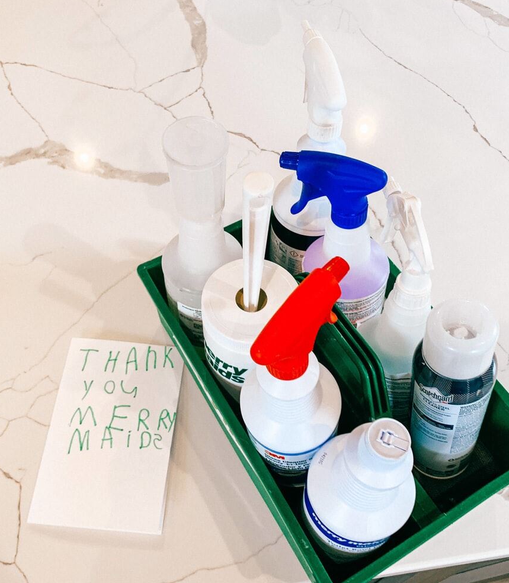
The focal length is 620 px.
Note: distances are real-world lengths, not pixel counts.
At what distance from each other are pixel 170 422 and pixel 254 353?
0.26 meters

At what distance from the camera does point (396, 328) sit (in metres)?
0.46

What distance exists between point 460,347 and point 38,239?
1.71 feet

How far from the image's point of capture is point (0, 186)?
0.77 meters

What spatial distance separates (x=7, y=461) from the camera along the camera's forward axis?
0.58 meters

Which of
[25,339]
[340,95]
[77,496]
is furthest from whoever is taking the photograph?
[25,339]

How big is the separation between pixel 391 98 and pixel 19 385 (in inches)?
23.6

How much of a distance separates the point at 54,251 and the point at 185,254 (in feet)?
0.92

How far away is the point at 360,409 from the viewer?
0.46 metres

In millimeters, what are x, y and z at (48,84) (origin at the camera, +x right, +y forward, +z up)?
(-290, 871, 291)

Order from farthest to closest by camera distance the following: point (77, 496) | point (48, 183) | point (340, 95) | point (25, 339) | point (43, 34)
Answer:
point (43, 34)
point (48, 183)
point (25, 339)
point (77, 496)
point (340, 95)

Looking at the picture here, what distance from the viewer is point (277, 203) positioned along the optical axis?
0.53 meters

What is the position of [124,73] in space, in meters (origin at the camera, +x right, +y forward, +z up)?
(-0.19, 0.88, 0.31)

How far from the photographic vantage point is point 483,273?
70cm

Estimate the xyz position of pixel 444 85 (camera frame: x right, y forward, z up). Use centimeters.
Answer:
(26, 86, 29)

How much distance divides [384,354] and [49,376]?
13.6 inches

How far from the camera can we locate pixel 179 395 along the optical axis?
615 mm

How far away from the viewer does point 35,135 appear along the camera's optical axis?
2.69 ft

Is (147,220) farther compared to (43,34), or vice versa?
(43,34)

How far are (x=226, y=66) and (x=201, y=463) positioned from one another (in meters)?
0.57

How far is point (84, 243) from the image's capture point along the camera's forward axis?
0.73 m

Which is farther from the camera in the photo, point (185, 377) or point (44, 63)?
point (44, 63)

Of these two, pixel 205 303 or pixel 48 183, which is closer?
pixel 205 303
